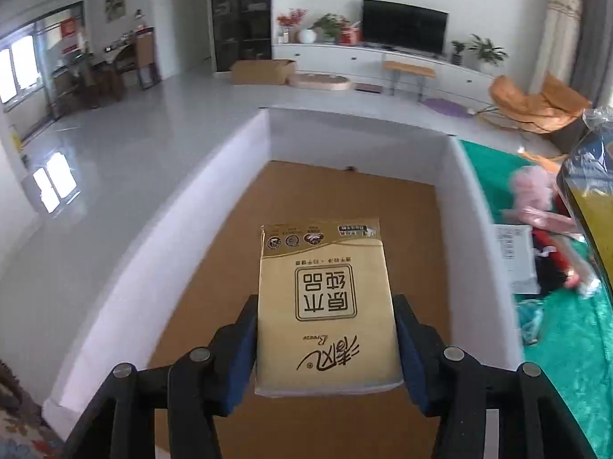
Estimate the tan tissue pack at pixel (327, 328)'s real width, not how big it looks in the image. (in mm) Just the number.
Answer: 53
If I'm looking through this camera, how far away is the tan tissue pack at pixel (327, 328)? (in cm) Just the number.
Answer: 10.0
